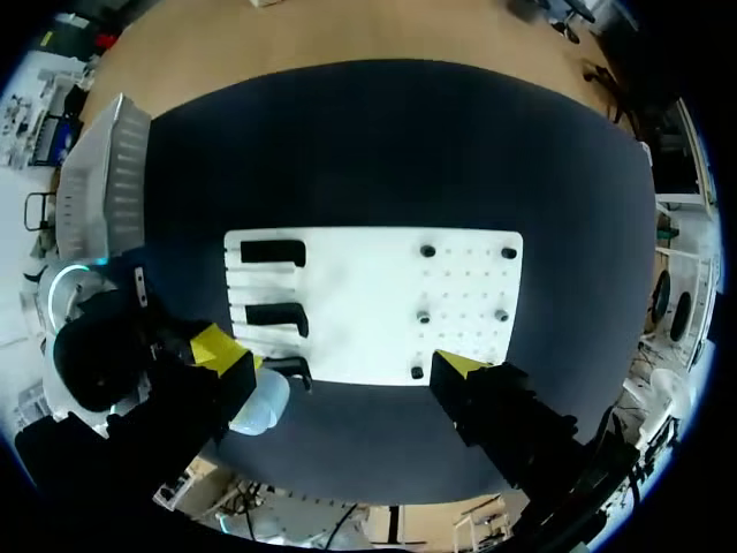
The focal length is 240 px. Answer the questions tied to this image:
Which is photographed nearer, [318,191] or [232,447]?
[318,191]

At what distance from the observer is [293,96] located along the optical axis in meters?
0.202

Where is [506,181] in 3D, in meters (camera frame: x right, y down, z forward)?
(0.148, -0.085, 0.191)

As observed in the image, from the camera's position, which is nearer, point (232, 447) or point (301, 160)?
point (301, 160)

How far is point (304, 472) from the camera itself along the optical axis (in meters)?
0.289

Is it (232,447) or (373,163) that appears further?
(232,447)

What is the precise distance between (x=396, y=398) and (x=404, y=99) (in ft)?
1.018

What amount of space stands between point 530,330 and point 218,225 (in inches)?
14.12

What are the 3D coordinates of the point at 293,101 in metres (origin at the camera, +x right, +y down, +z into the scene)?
(-0.061, -0.172, 0.203)

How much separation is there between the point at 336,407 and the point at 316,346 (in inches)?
3.46

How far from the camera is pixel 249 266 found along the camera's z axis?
22.8 cm

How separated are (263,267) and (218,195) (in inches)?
3.87

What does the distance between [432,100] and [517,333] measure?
0.835 feet

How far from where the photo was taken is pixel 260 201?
0.223 m

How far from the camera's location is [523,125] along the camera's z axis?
176 millimetres

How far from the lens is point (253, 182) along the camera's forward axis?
0.723 ft

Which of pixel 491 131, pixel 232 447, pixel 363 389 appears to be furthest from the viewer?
pixel 232 447

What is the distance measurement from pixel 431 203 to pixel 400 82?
13.1 cm

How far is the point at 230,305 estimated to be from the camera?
0.790 ft

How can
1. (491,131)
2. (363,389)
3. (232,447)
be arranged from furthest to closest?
(232,447), (363,389), (491,131)

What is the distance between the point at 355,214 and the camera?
214 mm

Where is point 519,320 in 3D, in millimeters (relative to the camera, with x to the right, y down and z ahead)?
(176, 55, 209)

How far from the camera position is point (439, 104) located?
0.187m
